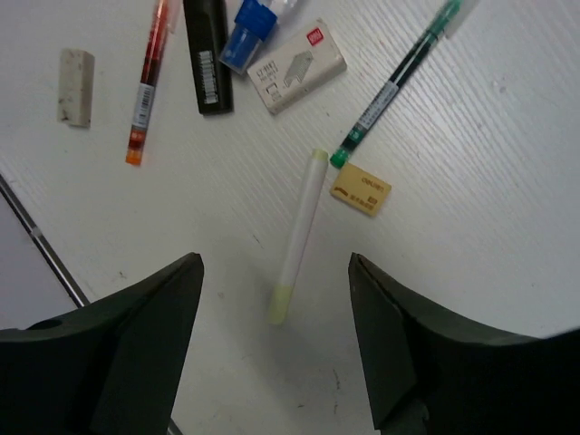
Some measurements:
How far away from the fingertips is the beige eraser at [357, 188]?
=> The beige eraser at [357, 188] lies roughly 9.2 cm from the fingertips.
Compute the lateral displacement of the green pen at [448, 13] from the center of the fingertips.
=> To line the gripper up with the green pen at [448, 13], it needs to move 9.5 cm to the right.
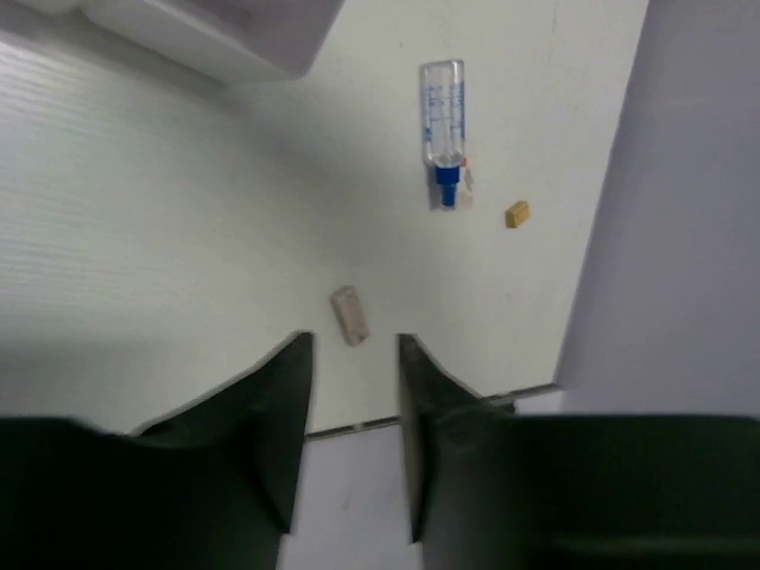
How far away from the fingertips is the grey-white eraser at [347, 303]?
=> The grey-white eraser at [347, 303] lies roughly 25.2 cm from the fingertips.
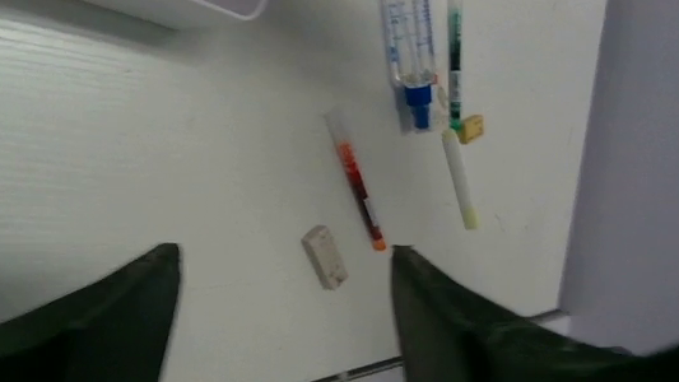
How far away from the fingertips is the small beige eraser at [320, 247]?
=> The small beige eraser at [320, 247] lies roughly 24.5 cm from the fingertips.
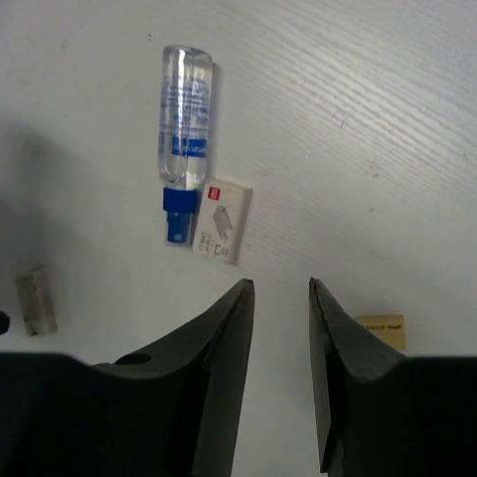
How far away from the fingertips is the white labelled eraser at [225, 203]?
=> The white labelled eraser at [225, 203] lies roughly 13.3 cm from the fingertips.
